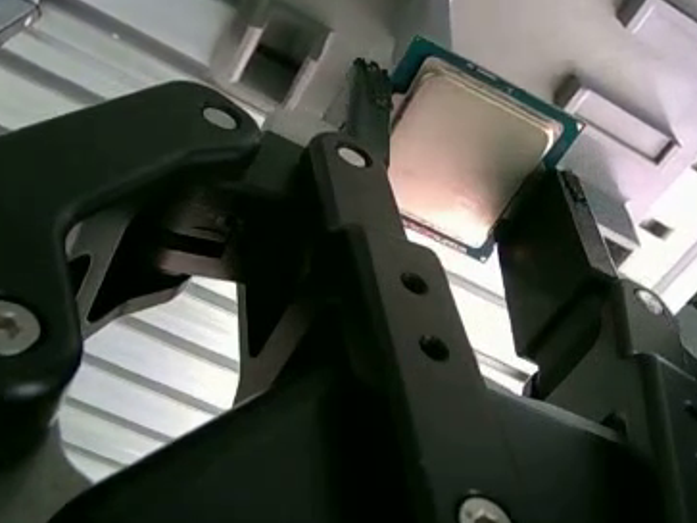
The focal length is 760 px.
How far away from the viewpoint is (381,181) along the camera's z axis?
0.111m

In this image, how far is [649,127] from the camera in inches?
13.10

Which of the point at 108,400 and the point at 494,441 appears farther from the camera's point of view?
the point at 108,400

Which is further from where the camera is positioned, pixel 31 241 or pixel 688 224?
pixel 688 224

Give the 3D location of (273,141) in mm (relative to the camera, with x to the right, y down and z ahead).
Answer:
(-11, -18, 116)

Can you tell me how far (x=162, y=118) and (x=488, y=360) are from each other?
1.199ft

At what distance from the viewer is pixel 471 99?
14.2 centimetres

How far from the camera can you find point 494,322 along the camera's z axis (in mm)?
425

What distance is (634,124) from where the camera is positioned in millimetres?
332

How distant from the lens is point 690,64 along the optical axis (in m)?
0.314

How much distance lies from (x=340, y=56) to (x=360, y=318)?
271 millimetres

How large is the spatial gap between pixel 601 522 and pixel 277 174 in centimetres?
6.3

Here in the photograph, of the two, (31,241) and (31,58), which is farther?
(31,58)

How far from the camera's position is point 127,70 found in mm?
357

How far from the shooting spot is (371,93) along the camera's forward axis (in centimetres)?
14.0

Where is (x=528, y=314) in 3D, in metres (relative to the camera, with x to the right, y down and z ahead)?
(0.033, 0.009, 0.137)

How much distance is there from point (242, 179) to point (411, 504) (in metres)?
0.056

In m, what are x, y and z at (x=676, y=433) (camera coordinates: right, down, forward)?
(0.038, 0.020, 0.086)

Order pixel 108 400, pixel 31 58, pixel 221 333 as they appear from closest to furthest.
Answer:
pixel 31 58, pixel 221 333, pixel 108 400

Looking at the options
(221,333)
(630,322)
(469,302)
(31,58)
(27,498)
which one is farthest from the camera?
(221,333)

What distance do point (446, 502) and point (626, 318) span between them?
58 millimetres

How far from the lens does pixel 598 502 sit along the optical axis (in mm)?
80

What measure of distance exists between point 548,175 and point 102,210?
3.59 inches
